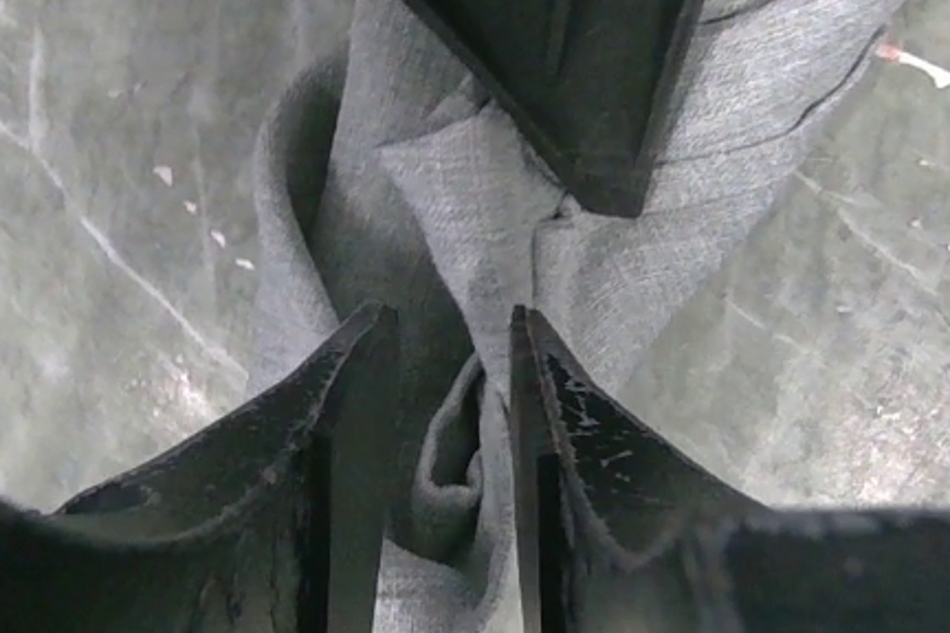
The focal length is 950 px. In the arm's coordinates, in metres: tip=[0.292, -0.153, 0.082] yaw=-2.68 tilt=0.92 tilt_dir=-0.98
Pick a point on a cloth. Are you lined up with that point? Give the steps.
Cloth: at (476, 242)
Where the gripper would land, going straight down: (480, 308)
Gap right in the picture ~ 0.000 m
Gap up in the picture ~ 0.013 m
Picture right, in the arm's axes = (cos(yaw), sin(yaw)) = (cos(-2.68), sin(-2.68)) = (-0.895, -0.445)
Picture up, in the arm's axes = (-sin(yaw), cos(yaw)) = (0.445, -0.895)
Move = gap right * picture right + gap up * picture up = 0.000 * (-0.895, -0.445) + 0.013 * (0.445, -0.895) = (0.006, -0.012) m
Goal = tip + move = (0.292, -0.153) + (0.006, -0.012) = (0.298, -0.165) m
Distance to move = sqrt(0.006**2 + (-0.012)**2) = 0.013 m
Lined up (within 0.02 m)? 0.013 < 0.02, so yes
